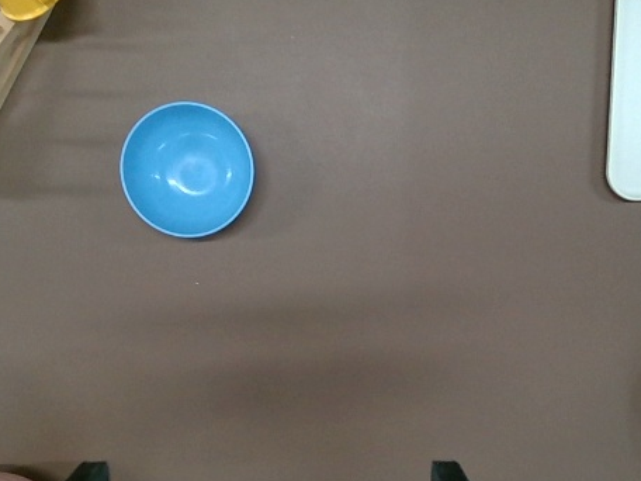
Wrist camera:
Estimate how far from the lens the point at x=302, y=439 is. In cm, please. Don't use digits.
Sixty-three centimetres
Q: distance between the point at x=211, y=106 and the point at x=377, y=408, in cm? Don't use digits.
Thirty-nine centimetres
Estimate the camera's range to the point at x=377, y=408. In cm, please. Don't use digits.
Sixty-three centimetres
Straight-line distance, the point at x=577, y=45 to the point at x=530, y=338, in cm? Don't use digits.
Thirty-two centimetres
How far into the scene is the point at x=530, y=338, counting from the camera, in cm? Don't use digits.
Sixty-three centimetres
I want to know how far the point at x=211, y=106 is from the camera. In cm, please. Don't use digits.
Fifty-nine centimetres
